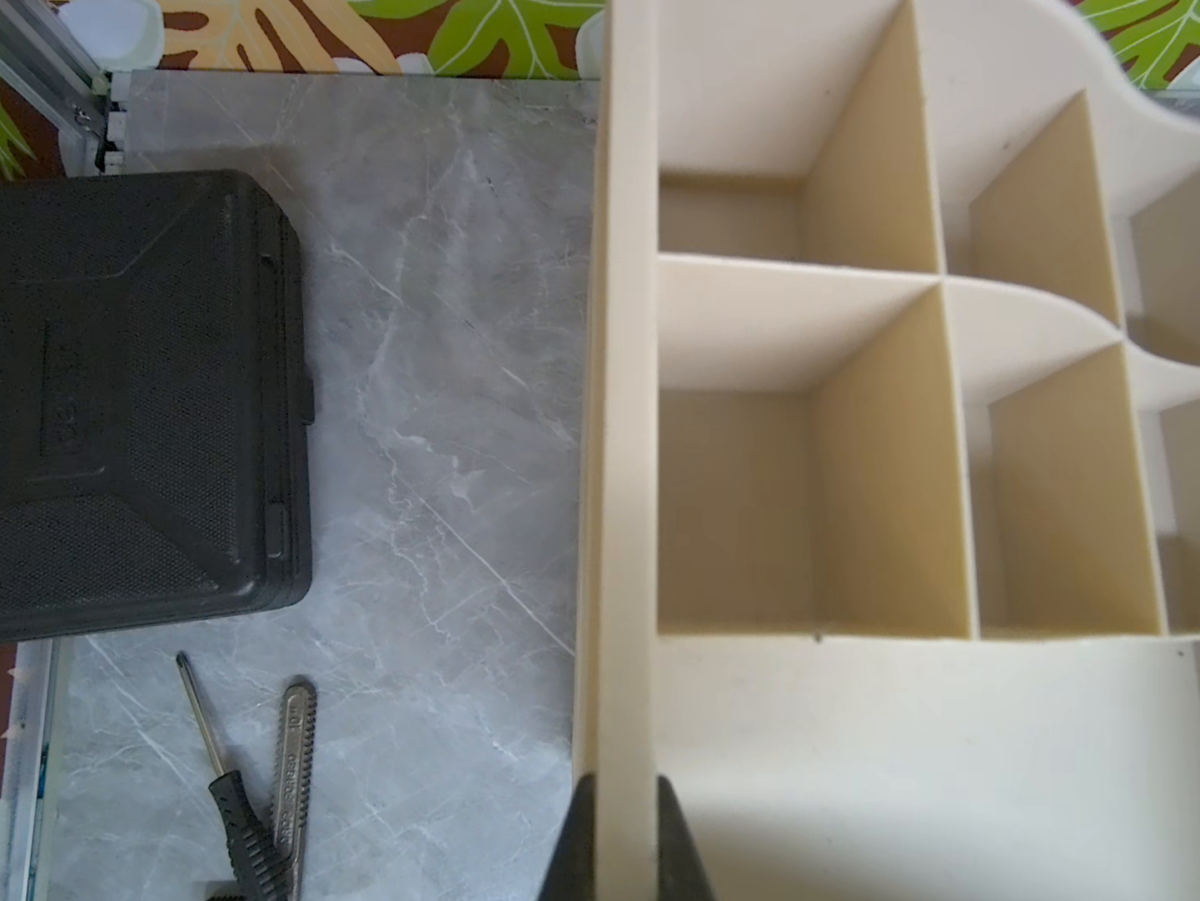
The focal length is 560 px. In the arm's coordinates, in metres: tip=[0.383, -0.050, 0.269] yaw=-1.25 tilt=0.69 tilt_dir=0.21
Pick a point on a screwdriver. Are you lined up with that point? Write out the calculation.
Screwdriver: pixel (259, 863)
Spot straight below the gripper: (583, 678)
Gap right in the picture ≈ -0.170 m
Gap up in the picture ≈ -0.085 m
Picture right, in the arm's axes = (cos(yaw), sin(yaw)) = (cos(-1.25), sin(-1.25)) = (0.315, -0.949)
Picture up, in the arm's axes = (-sin(yaw), cos(yaw)) = (0.949, 0.315)
Move = gap right × picture right + gap up × picture up = -0.170 × (0.315, -0.949) + (-0.085) × (0.949, 0.315) = (-0.134, 0.135) m
Target = tip + move = (0.383, -0.050) + (-0.134, 0.135) = (0.249, 0.085) m
Length of the move = √((-0.134)² + 0.135²) = 0.190 m
Lined up (within 0.02 m)? 0.190 ≥ 0.02, so no
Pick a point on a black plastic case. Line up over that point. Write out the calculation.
Black plastic case: pixel (98, 303)
Spot straight below the gripper: (583, 678)
Gap right in the picture ≈ -0.258 m
Gap up in the picture ≈ 0.186 m
Picture right, in the arm's axes = (cos(yaw), sin(yaw)) = (cos(-1.25), sin(-1.25)) = (0.315, -0.949)
Picture up, in the arm's axes = (-sin(yaw), cos(yaw)) = (0.949, 0.315)
Move = gap right × picture right + gap up × picture up = -0.258 × (0.315, -0.949) + 0.186 × (0.949, 0.315) = (0.095, 0.303) m
Target = tip + move = (0.383, -0.050) + (0.095, 0.303) = (0.478, 0.253) m
Length of the move = √(0.095² + 0.303²) = 0.318 m
Already lined up (within 0.02 m)? 0.318 ≥ 0.02, so no
